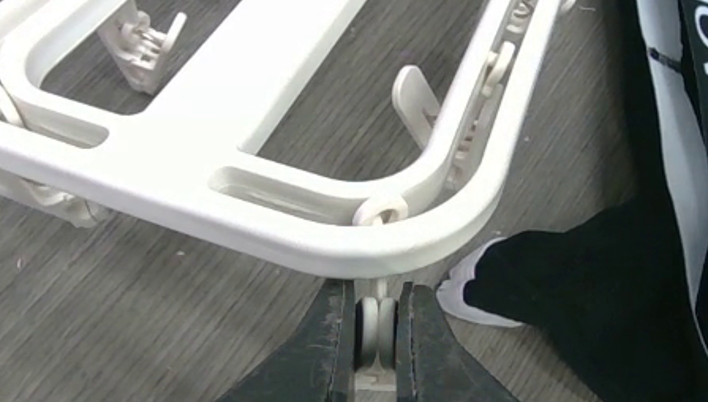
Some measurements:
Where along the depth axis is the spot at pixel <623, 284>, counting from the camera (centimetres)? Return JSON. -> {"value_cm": 24.4}
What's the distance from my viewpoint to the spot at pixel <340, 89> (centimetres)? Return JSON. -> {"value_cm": 28.0}
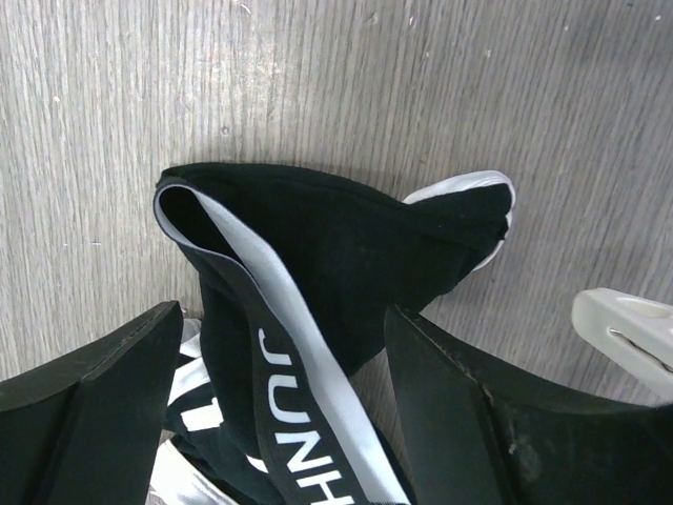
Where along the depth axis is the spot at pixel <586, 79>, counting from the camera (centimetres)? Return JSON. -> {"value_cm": 15.4}
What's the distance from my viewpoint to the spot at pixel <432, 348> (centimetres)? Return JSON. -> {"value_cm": 10.4}
